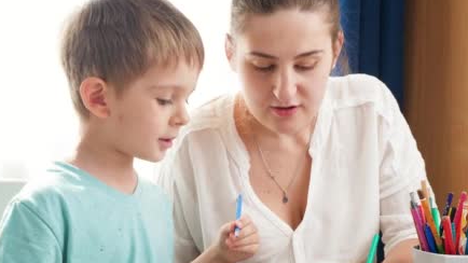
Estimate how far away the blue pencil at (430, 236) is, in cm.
106.0
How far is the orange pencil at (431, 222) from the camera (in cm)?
106.6
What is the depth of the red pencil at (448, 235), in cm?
104.2
